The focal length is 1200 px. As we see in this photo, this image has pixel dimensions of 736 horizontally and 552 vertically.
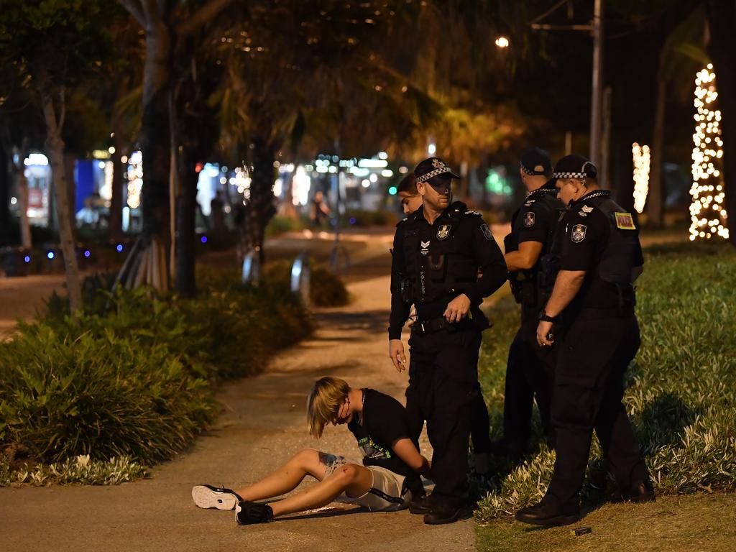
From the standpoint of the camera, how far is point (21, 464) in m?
7.37

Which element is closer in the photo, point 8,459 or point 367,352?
point 8,459

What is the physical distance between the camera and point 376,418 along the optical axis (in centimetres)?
636

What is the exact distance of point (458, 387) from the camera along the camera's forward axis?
244 inches

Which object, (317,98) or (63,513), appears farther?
(317,98)

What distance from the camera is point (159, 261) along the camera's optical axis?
12.6 m

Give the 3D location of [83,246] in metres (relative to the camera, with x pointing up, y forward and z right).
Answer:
(0.63, 25.89, -6.14)

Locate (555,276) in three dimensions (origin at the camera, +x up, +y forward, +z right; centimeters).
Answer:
(0, 621, 97)

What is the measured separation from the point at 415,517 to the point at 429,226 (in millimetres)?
1558

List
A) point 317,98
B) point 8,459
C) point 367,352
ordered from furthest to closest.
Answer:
point 317,98 > point 367,352 > point 8,459

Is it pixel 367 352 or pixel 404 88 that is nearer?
pixel 367 352

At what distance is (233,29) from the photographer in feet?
49.6

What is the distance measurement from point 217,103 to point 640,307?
865cm

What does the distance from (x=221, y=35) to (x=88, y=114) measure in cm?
1582

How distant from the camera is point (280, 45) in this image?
15945 mm

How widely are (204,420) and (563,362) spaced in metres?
3.70

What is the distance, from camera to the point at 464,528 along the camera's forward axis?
242 inches

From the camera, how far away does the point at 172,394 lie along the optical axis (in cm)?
847

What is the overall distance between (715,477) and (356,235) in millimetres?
37471

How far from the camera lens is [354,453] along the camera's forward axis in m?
8.30

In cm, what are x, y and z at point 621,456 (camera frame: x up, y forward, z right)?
(-92, 608, 128)

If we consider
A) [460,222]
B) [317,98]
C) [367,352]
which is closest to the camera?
[460,222]

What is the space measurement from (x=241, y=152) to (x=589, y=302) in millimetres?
13448
